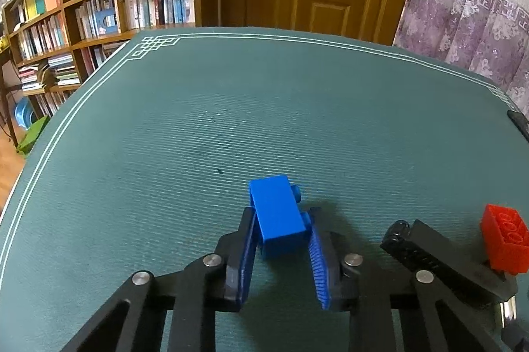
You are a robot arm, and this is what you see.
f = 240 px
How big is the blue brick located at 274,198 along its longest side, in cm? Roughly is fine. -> 4cm
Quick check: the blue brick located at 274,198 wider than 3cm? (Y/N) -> N
